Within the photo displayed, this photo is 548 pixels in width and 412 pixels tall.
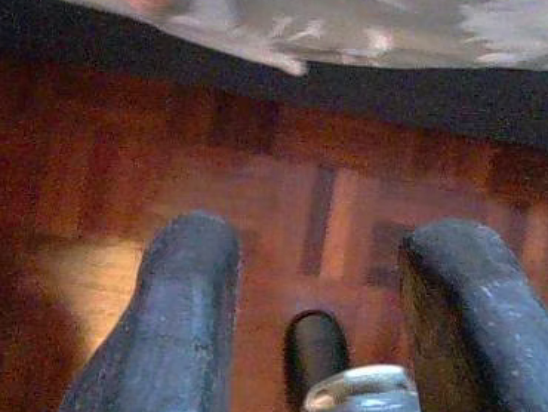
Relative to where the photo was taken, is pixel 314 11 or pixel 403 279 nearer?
pixel 403 279

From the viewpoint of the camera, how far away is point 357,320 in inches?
27.58

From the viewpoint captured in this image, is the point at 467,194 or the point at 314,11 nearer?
the point at 314,11

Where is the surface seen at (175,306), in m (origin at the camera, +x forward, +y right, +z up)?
(0.069, -0.011, -0.012)

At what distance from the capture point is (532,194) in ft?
2.31

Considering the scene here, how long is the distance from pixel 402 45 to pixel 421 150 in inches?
12.25

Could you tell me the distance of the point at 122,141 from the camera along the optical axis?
0.72m

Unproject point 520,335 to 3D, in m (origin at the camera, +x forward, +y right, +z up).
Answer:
(0.066, 0.027, -0.014)

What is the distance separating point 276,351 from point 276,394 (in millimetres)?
50

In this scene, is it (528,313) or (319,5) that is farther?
(319,5)

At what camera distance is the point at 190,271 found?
0.254 ft

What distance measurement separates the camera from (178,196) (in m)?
0.72

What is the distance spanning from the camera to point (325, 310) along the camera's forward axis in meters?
0.70

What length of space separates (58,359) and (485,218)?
529mm

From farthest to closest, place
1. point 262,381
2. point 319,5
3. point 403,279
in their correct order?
point 262,381
point 319,5
point 403,279

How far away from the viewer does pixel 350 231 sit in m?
0.71

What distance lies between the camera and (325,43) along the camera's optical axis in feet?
1.43

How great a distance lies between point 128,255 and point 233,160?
0.17 meters

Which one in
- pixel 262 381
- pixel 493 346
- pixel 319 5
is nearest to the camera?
pixel 493 346

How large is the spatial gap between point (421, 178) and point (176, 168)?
0.29m

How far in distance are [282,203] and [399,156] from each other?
5.87 inches

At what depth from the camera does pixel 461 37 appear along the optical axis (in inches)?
15.58

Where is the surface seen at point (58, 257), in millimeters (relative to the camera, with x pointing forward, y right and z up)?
(716, -258, -61)
